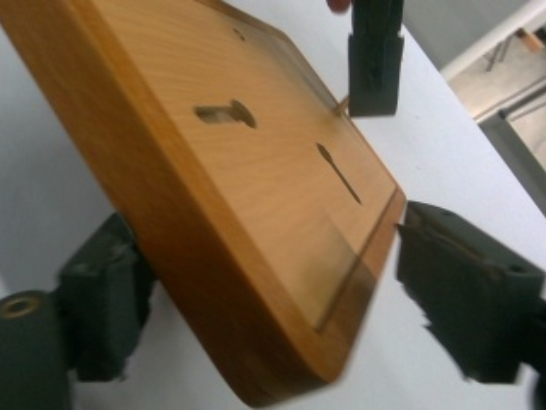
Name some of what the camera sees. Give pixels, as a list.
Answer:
- board (244, 197)

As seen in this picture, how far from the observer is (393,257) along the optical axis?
21.9 cm

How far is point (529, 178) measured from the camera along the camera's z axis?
1.598 meters

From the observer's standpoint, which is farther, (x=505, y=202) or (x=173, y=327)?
(x=505, y=202)

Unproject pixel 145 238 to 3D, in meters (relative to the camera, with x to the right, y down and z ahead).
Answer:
(-0.025, 0.006, 0.070)

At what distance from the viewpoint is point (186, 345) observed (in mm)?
124

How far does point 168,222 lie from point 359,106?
0.145 m

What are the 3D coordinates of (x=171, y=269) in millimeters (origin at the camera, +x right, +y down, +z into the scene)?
(-19, 12, 70)

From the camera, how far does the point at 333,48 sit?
0.967ft

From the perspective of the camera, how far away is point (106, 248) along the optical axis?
0.223ft

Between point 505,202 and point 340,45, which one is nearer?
point 340,45

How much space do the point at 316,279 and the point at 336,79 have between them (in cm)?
21.5

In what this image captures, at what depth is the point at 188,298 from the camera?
0.229ft

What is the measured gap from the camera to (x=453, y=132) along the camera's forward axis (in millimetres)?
365

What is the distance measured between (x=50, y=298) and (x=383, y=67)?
0.541 ft

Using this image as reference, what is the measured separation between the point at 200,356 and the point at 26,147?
9.3 centimetres

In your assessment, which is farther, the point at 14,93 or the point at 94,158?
the point at 14,93

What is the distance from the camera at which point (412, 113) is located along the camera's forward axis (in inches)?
12.89
